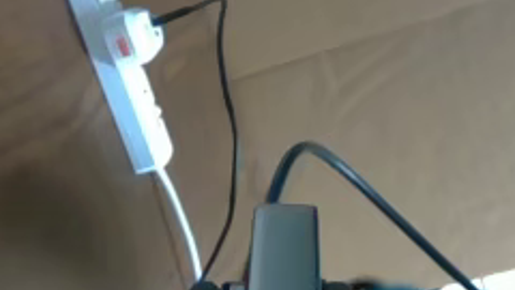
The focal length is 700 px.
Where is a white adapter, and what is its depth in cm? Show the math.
Location: (121, 33)
Edge pixels: (98, 73), (160, 48)
Size in pixels = √((160 − 98)² + (73 − 48)²) = 67 px
Actual size ≈ 6.1 cm
Depth = focal length × actual size ÷ size in pixels = 700 × 6.1 ÷ 67 = 63.7 cm
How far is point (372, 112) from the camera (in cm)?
102.2
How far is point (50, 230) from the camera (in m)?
0.495
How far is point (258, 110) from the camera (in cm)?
105.6
